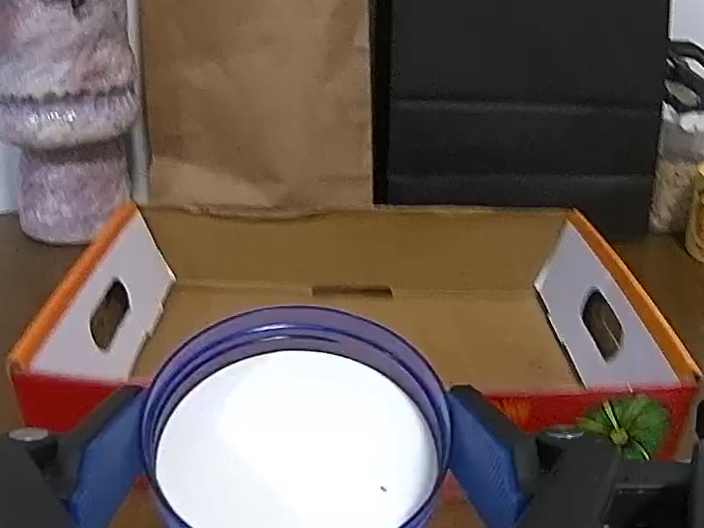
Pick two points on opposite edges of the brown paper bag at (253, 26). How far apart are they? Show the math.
True span ≈ 20.6 cm
Opposite edges: (140, 28), (368, 25)
Span in pixels = √((368 - 140)² + (28 - 25)²) = 228 px
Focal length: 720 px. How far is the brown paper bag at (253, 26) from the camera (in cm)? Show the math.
Depth = focal length × true span / span in pixels = 720 × 20.6 / 228 = 65.1 cm
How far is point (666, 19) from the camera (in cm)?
55.9
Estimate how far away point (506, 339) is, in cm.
47.6
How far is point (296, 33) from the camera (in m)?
0.612
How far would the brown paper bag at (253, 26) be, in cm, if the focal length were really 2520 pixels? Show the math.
Depth = focal length × true span / span in pixels = 2520 × 20.6 / 228 = 227.7 cm
